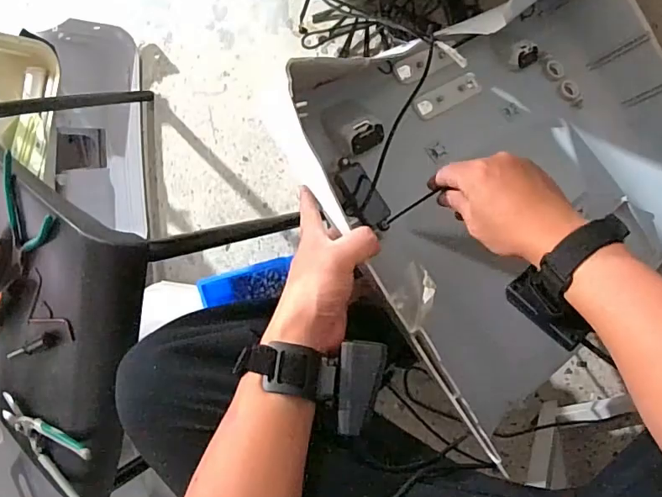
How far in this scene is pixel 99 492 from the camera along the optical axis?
21.30 inches

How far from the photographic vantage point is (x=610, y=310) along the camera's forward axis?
0.956 feet

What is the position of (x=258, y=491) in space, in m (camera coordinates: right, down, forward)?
(-0.053, 0.157, 0.311)

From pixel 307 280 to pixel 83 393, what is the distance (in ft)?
1.025

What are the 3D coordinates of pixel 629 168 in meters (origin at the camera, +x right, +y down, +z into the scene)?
(0.393, -0.103, 0.601)

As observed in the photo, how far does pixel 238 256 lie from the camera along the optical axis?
36.62 inches

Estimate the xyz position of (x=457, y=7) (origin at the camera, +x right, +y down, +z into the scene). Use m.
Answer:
(0.171, -0.343, 0.667)

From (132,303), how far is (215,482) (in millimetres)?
215

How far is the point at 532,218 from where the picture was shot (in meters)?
0.343

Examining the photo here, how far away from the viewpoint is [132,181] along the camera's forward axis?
1.012 metres

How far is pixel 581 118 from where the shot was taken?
616 mm

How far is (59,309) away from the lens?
0.484m

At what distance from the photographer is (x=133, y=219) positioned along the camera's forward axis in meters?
1.011

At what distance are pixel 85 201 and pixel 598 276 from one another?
990 millimetres

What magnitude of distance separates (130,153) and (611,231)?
3.059 ft

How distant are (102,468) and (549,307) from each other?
1.686 ft

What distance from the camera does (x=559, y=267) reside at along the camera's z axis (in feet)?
1.049
